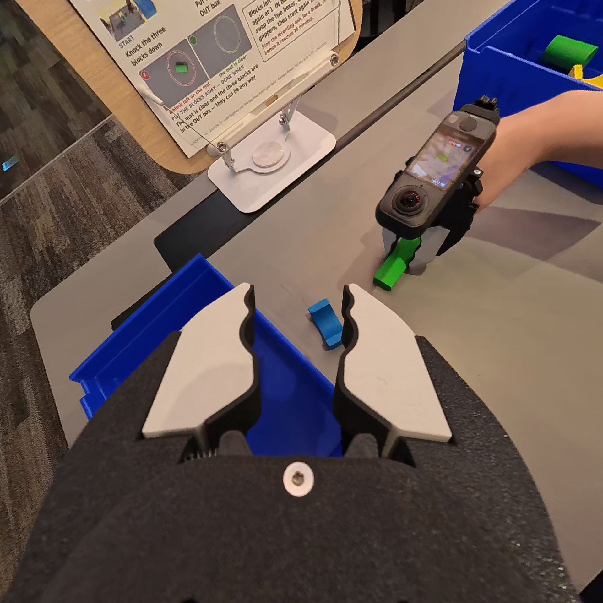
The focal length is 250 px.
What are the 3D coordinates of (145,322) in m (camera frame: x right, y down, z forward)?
(-0.201, 0.027, 0.327)

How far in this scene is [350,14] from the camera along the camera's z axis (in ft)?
1.08

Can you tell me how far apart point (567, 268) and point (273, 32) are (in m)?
0.46

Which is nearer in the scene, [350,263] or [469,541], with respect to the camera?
[469,541]

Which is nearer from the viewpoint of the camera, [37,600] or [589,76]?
[37,600]

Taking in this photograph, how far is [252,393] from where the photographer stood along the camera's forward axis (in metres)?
0.07

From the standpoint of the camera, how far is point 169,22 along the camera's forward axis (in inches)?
10.09

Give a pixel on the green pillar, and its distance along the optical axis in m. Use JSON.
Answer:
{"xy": [393, 267], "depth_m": 0.354}

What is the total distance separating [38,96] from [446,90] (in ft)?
12.59

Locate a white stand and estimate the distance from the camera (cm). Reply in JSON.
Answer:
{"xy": [274, 169], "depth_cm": 47.0}

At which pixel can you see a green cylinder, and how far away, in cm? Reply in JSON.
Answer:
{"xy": [569, 52], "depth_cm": 39.6}

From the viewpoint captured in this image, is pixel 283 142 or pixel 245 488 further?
pixel 283 142

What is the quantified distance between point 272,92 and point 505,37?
379 millimetres

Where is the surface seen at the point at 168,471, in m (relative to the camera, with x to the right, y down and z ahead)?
(-0.026, 0.034, 0.050)

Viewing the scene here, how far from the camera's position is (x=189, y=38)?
269 mm

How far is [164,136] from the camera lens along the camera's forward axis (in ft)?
0.99

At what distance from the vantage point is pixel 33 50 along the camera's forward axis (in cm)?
289.1

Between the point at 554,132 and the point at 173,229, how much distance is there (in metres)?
0.54

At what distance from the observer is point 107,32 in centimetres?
24.1

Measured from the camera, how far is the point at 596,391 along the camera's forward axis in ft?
0.91

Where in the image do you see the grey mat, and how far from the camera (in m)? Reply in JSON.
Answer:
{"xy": [489, 342], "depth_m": 0.313}
